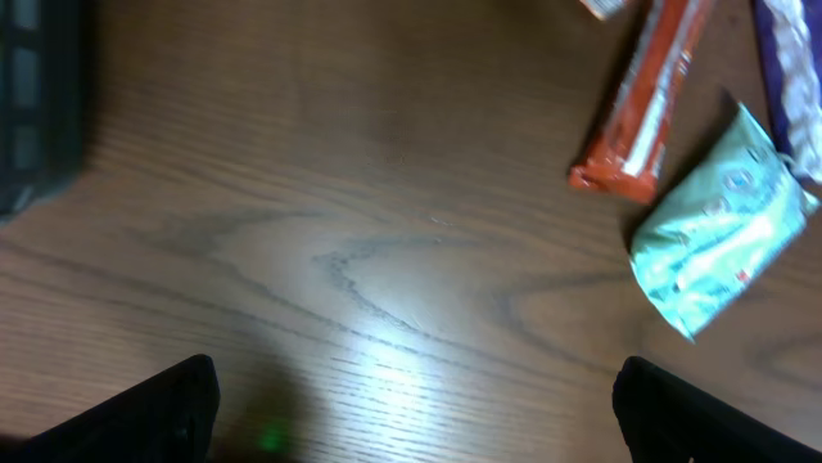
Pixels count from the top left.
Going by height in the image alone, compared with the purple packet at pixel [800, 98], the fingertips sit lower.
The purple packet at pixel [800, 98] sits 28.0 cm from the gripper's fingertips.
